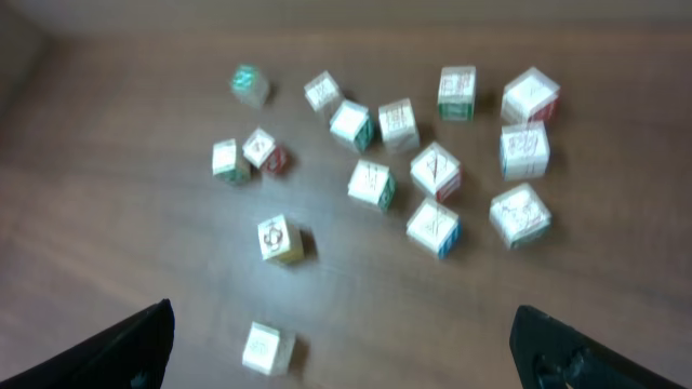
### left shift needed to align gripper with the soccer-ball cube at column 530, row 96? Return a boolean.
False

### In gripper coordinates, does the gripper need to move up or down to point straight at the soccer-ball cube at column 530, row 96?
Up

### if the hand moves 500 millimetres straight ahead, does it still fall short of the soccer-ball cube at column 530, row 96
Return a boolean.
False

